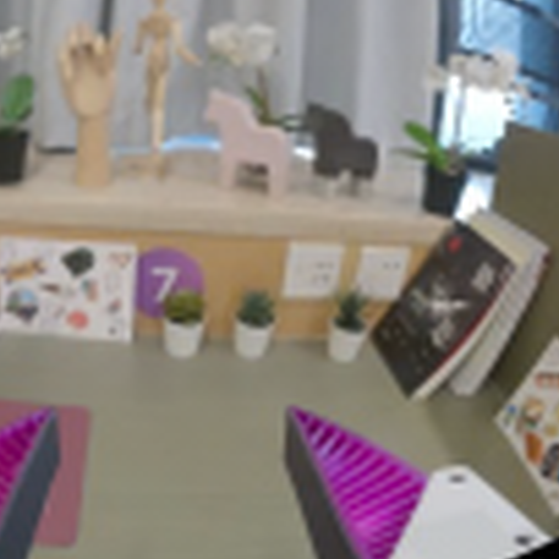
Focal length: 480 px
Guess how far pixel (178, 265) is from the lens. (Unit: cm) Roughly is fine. about 70 centimeters
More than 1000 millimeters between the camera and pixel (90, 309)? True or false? false
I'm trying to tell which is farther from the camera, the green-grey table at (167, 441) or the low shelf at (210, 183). the low shelf
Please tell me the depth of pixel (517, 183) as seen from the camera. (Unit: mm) about 687 millimeters
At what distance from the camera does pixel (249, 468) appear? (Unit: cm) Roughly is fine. about 52 centimeters
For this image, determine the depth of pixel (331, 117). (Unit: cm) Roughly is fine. about 72 centimeters
